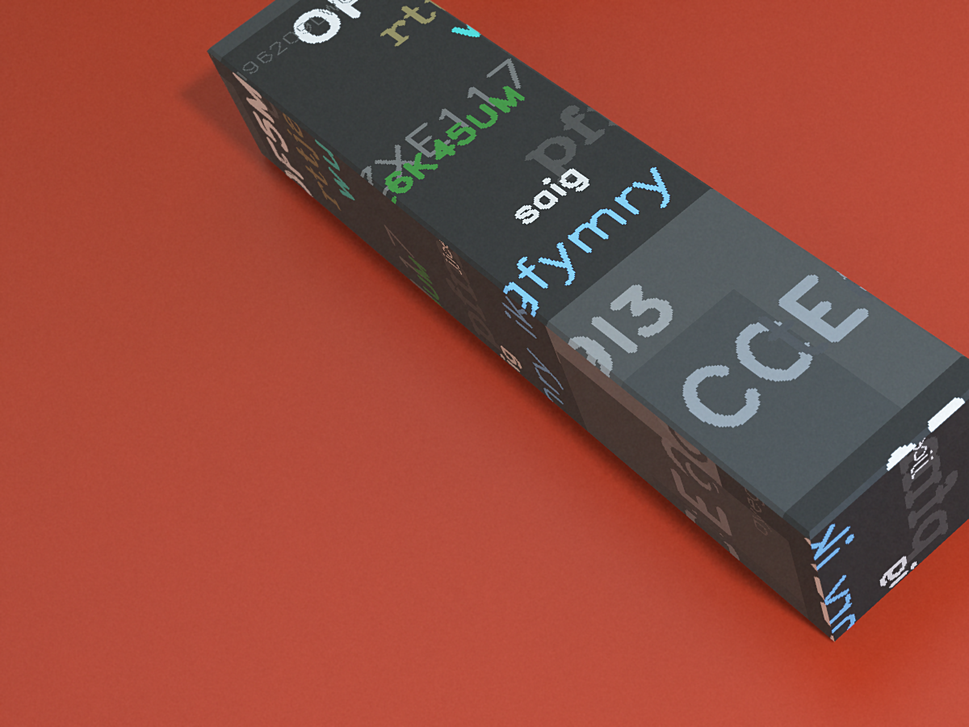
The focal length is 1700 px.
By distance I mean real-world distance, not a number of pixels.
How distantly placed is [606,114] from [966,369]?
0.13 meters

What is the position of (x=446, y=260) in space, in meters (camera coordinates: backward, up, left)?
(-0.335, 0.020, 0.008)

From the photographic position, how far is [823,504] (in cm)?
26.9

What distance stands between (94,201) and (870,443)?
220mm

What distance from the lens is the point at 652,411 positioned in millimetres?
290

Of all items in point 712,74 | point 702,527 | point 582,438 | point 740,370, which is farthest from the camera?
point 712,74

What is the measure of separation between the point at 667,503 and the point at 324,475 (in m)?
0.07

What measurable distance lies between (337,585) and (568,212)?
0.08 m

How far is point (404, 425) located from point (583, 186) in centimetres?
6.3

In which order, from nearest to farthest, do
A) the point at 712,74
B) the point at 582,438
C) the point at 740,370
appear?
the point at 740,370
the point at 582,438
the point at 712,74

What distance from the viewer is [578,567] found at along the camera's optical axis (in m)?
0.32

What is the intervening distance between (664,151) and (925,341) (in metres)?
0.11

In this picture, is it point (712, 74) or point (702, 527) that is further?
point (712, 74)

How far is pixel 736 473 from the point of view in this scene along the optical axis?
277mm

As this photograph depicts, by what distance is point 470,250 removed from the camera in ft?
1.06

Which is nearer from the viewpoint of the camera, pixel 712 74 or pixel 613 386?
pixel 613 386

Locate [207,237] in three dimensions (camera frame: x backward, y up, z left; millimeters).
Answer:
(-399, 30, 65)

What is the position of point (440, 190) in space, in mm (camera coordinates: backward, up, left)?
(-336, 34, 9)

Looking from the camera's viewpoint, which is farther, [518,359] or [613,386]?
[518,359]

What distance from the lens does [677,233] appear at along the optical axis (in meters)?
0.31

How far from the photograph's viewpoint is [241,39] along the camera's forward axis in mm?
382

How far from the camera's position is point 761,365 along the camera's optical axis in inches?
11.37

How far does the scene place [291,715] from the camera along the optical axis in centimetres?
31.4
